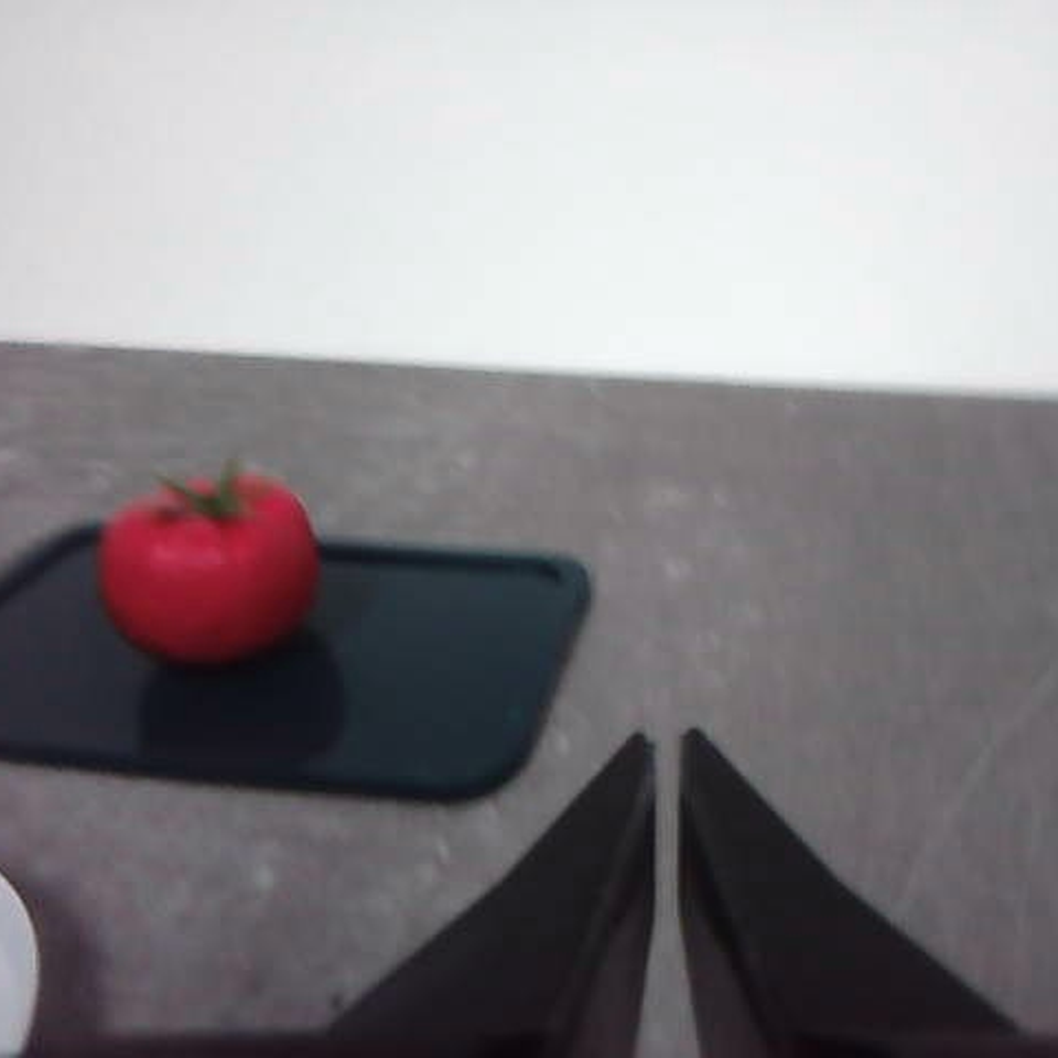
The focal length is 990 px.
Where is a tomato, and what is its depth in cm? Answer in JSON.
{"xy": [210, 563], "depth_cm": 36.7}
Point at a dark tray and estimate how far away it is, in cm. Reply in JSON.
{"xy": [411, 688], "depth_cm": 38.8}
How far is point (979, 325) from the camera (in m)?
0.680
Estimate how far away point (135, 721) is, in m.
0.369
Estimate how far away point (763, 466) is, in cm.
58.5
